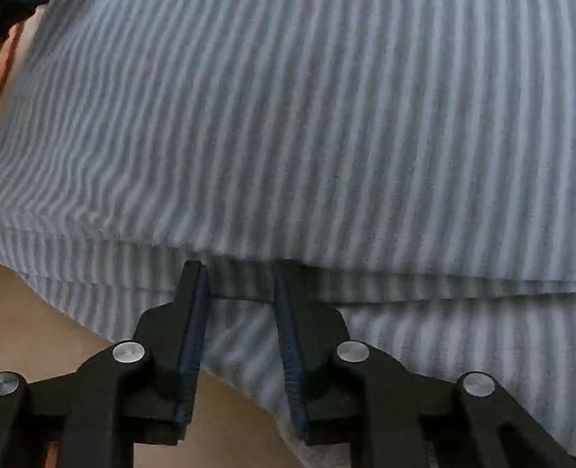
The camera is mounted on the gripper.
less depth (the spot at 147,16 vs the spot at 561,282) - the spot at 561,282
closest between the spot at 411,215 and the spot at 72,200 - the spot at 411,215
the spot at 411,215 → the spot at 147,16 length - 4.7 inches
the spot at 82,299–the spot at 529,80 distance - 6.3 inches
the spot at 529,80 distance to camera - 3.6 inches
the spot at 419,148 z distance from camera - 4.0 inches
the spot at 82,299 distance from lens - 5.4 inches
